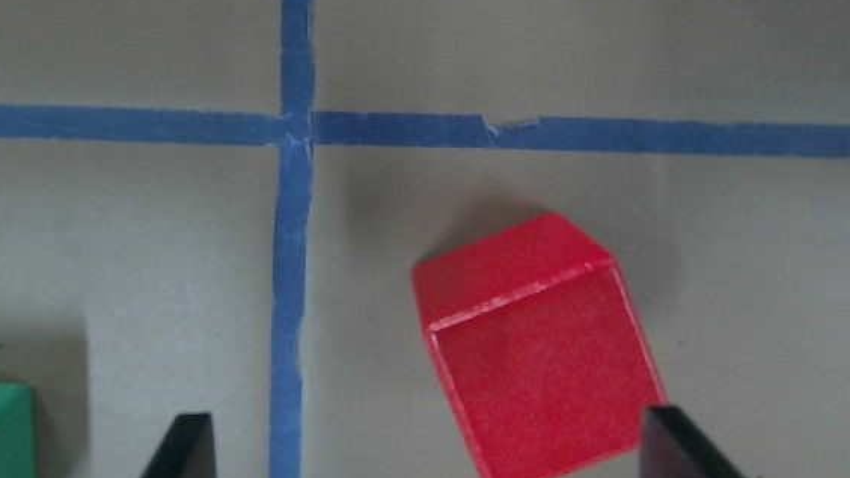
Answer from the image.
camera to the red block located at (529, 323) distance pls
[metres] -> 0.17 metres
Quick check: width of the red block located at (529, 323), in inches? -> 2 inches
